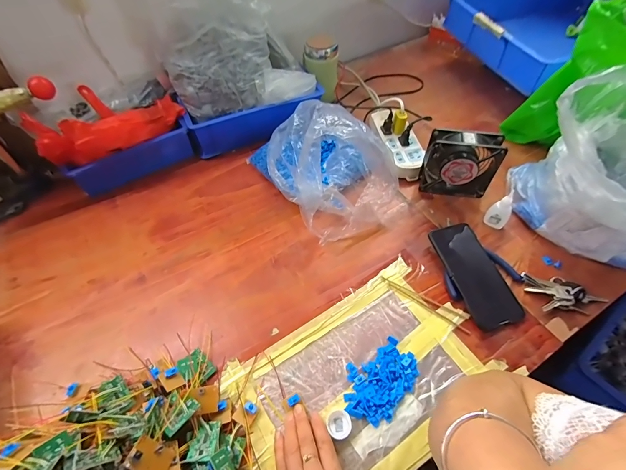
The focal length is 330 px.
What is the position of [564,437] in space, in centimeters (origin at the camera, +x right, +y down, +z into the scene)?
(17.8, 14.3, 23.0)

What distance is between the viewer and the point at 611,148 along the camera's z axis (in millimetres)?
582

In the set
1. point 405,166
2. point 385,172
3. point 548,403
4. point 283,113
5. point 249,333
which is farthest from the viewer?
point 283,113

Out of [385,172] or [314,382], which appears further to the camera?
[385,172]

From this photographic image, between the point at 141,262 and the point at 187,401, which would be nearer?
the point at 187,401

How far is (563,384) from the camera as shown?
0.69 meters

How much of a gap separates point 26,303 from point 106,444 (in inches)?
13.37

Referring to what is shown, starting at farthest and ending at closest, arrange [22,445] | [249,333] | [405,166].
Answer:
[405,166] > [249,333] > [22,445]

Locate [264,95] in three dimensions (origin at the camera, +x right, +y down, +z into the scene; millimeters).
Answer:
(-106, -303, 708)

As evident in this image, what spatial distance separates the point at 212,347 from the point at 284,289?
5.29 inches

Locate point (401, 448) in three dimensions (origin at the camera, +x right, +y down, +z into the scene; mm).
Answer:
(106, 255, 391)

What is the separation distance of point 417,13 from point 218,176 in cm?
98.2

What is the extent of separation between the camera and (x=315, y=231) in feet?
1.84

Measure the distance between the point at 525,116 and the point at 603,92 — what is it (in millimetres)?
180

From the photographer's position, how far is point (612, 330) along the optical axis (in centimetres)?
78.8

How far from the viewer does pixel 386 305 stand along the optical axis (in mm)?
502

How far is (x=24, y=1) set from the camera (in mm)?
626

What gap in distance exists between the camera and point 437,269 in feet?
1.77

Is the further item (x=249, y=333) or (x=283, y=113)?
(x=283, y=113)

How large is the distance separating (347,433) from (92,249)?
52.5 cm

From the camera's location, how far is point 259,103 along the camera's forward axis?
0.71 metres

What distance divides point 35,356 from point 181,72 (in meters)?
0.57

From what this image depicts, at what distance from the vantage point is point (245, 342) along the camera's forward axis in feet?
1.56
